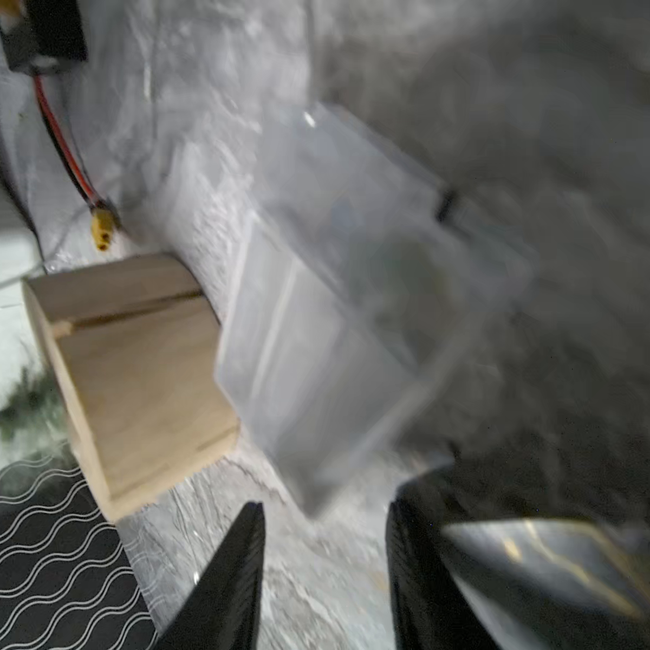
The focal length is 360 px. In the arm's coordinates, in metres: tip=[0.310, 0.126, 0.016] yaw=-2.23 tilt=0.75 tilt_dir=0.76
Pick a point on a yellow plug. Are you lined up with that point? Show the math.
Yellow plug: at (101, 215)
Going straight down, the gripper lands at: (360, 501)
Gap right in the image ~ -0.172 m
Gap up in the image ~ 0.060 m
Image right, in the arm's axes = (cos(yaw), sin(yaw)) = (cos(-2.23), sin(-2.23)) = (-0.612, -0.790)
Image up, in the arm's axes = (-sin(yaw), cos(yaw)) = (0.790, -0.612)
Move = gap right * image right + gap up * image up = -0.172 * (-0.612, -0.790) + 0.060 * (0.790, -0.612) = (0.153, 0.099) m
New position = tip + move = (0.310, 0.126) + (0.153, 0.099) = (0.463, 0.225) m
Length of the move = sqrt(0.153**2 + 0.099**2) = 0.182 m
Lined up (within 0.02 m)? 0.182 >= 0.02, so no
